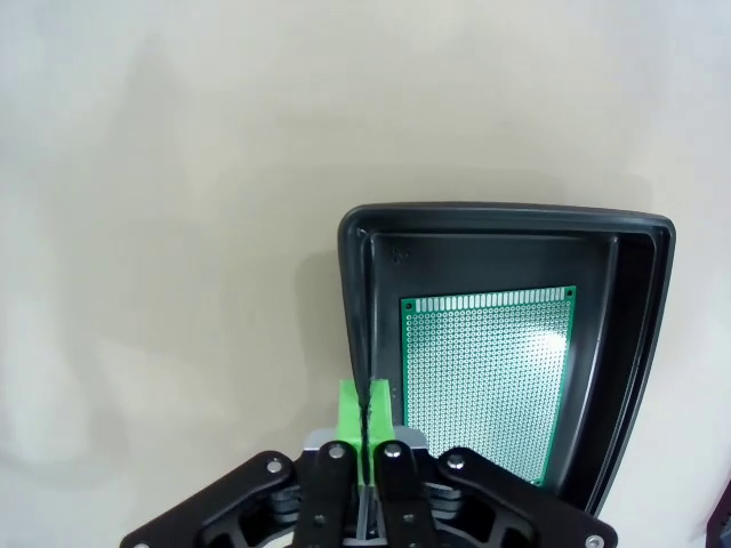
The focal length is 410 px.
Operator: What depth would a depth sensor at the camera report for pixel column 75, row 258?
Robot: 6.0 inches
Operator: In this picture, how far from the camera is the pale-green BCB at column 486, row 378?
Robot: 7.0 inches
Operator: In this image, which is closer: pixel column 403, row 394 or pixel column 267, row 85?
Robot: pixel column 267, row 85
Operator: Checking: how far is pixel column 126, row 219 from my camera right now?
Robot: 5.9 inches
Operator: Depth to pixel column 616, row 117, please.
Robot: 5.9 inches
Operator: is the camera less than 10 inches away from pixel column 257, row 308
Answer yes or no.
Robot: yes
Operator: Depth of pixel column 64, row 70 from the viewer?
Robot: 5.1 inches
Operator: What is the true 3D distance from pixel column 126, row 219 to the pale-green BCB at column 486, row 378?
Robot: 6.8 inches
